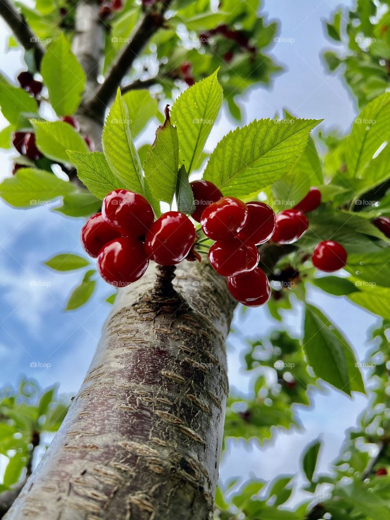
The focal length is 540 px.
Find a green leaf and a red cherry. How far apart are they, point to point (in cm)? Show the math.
Green leaf: at (256, 155), depth ≈ 24.7 cm
Red cherry: at (170, 239), depth ≈ 22.7 cm
Offset in the image plane ≈ 5.5 cm
Depth offset = 24.7 − 22.7 = 2.0 cm
Distance = √(offset in the image plane² + depth offset²) = √(5.5² + 2.0²) = 5.9 cm
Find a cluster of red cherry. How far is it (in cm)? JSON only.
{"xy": [31, 143], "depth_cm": 41.5}
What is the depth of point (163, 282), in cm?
25.5
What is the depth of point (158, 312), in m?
0.25
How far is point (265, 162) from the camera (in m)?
0.25
